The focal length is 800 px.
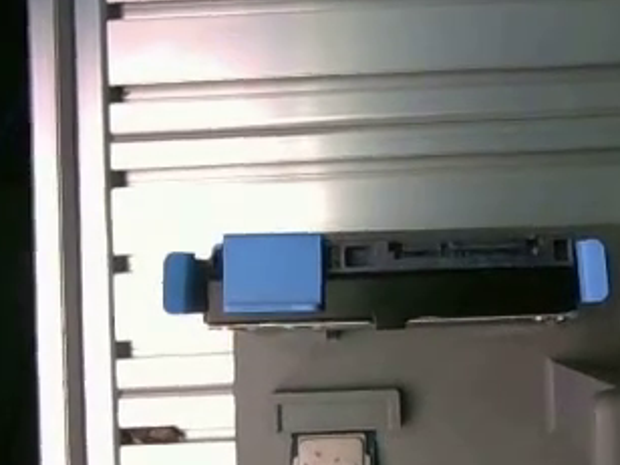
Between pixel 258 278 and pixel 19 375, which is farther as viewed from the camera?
pixel 19 375

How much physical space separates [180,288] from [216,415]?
0.179m

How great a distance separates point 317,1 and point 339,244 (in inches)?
7.94

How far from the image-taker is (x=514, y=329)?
1.149 ft

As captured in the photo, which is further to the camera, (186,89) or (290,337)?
(186,89)

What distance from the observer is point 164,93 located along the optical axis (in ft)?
1.290

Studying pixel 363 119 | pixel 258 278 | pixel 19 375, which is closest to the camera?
pixel 258 278

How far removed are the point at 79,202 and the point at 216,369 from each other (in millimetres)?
103

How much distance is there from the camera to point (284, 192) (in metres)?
0.379

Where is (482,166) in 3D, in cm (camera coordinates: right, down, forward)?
(8.1, -3.1, 36.7)

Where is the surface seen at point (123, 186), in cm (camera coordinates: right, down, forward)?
(-8.6, -2.1, 39.4)

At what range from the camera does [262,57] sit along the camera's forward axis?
0.386m

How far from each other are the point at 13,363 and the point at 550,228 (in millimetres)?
1054

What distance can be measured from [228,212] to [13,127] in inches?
38.76

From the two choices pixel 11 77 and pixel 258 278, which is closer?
pixel 258 278

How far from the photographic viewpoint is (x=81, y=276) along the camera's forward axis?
39.3 centimetres

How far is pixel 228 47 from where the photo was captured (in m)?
0.389

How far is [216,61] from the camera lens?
389 mm

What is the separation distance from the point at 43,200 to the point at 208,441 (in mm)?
136

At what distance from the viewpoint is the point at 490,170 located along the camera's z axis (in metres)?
0.366

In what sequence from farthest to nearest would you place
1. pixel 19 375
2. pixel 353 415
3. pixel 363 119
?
pixel 19 375 > pixel 363 119 > pixel 353 415

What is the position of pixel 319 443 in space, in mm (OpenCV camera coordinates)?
(5, 94, 354)

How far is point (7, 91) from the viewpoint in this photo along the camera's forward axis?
1277 millimetres
